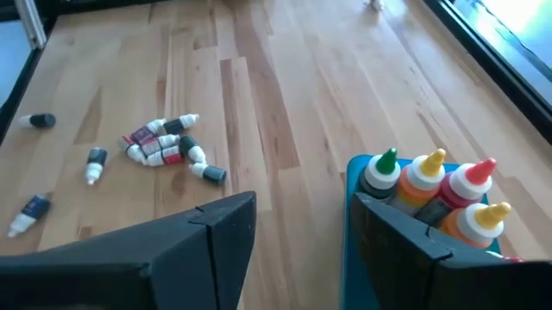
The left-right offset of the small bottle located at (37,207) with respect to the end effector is 29.9 centimeters to the left.
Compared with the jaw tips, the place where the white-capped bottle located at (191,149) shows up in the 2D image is higher.
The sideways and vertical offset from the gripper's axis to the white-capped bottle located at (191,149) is 12.7 centimeters to the left and 6.2 centimeters down.
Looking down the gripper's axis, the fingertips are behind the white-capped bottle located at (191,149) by 24.1 centimeters.
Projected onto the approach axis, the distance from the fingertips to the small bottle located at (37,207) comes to 18.8 centimeters.
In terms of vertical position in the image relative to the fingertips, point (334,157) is further up.
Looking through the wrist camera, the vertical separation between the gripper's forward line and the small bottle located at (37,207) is 11.5 centimeters down.
